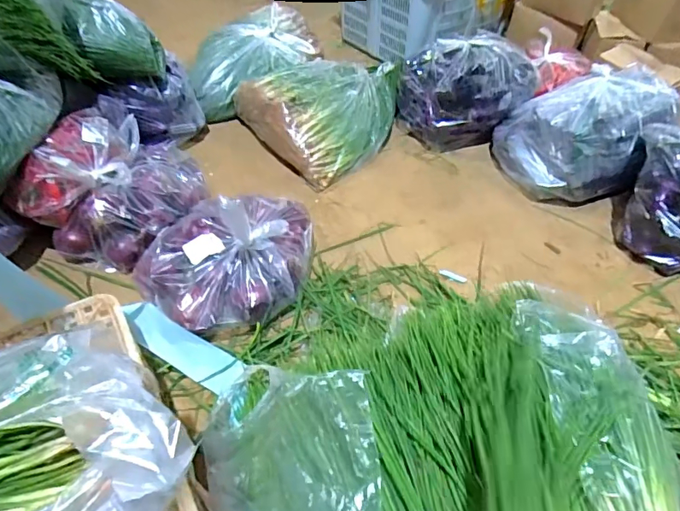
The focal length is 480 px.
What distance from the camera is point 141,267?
96.4 cm

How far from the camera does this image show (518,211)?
1.27 m

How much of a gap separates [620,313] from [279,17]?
1.27m

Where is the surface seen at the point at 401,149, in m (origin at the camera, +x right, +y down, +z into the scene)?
(0.185, -0.318, 1.428)

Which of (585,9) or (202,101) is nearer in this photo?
(202,101)

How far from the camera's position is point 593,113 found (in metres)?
1.15

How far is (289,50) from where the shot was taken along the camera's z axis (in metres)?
1.48

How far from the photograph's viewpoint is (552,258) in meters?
1.16

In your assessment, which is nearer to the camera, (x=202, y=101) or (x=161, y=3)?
(x=202, y=101)

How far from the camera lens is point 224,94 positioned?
1400 millimetres

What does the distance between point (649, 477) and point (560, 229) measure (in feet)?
2.58

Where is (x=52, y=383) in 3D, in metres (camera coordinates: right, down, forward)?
(-0.211, 0.094, 0.354)

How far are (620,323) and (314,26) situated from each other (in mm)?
1703

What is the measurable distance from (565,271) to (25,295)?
1.09m

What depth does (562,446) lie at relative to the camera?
0.57 m

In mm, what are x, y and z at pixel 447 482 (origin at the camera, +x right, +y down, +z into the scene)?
(130, 275, 583)

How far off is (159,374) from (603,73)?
132.5 centimetres

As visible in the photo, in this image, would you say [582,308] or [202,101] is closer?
[582,308]

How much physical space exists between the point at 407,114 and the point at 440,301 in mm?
658

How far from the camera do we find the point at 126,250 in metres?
1.04

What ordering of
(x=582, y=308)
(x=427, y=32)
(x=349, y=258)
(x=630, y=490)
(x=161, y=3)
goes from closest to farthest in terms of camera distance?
(x=630, y=490), (x=582, y=308), (x=349, y=258), (x=427, y=32), (x=161, y=3)

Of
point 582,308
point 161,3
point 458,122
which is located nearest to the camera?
point 582,308

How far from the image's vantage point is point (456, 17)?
1.65 meters
